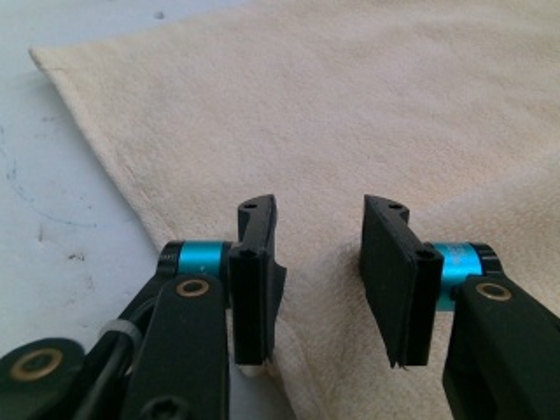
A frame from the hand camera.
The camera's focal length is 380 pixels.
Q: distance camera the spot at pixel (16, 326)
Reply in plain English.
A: From the viewpoint of this photo, the spot at pixel (16, 326) is 0.106 m away.
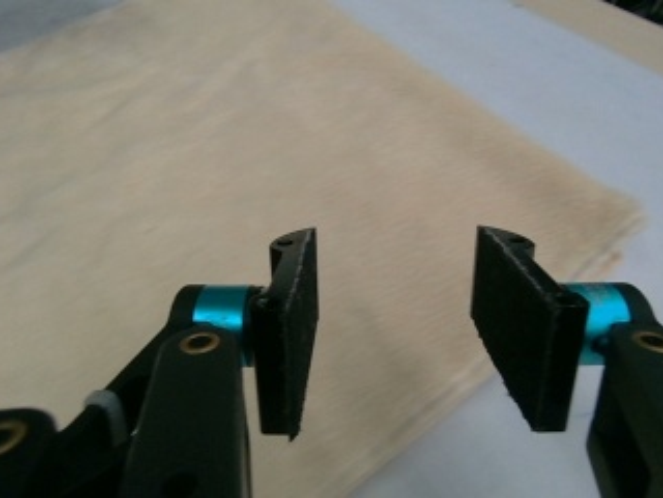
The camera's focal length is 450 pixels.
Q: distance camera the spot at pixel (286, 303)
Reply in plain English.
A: From the viewpoint of this photo, the spot at pixel (286, 303) is 0.074 m away.
